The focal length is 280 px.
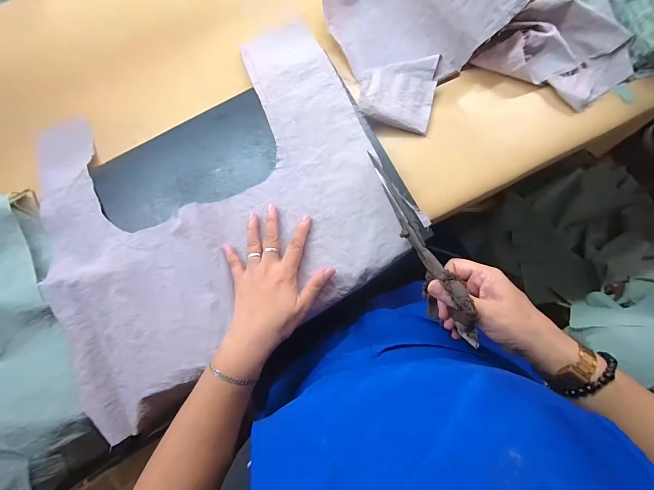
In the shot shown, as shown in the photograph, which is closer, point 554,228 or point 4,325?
point 4,325

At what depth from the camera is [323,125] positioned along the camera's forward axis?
372 mm

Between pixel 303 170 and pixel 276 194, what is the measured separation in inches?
1.84

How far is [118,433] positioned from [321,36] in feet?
1.905

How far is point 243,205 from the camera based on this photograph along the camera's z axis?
14.64 inches

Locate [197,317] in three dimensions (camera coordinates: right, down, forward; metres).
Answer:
(-0.157, 0.088, 0.344)

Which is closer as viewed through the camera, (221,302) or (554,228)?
(221,302)

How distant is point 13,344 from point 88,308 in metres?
0.091

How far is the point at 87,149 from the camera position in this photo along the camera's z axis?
0.410m

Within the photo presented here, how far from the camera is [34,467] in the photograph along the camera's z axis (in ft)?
1.091

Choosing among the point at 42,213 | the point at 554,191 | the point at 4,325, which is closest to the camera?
the point at 4,325

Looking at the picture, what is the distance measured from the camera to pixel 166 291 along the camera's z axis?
13.72 inches

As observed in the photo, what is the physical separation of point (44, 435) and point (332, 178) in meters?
0.456

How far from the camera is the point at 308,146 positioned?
37.1cm

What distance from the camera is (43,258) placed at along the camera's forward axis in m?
0.375

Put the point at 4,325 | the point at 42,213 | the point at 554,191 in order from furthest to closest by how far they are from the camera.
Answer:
the point at 554,191 → the point at 42,213 → the point at 4,325

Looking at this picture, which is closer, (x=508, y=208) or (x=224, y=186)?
(x=224, y=186)

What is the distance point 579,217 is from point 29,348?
102.7cm

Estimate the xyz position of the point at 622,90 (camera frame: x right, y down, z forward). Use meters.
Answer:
(0.392, -0.205, 0.376)

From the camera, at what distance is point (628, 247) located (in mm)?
676

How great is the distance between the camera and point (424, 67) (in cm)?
38.2

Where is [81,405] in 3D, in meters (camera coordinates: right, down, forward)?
(-0.297, 0.194, 0.343)

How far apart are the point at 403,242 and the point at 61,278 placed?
424 mm
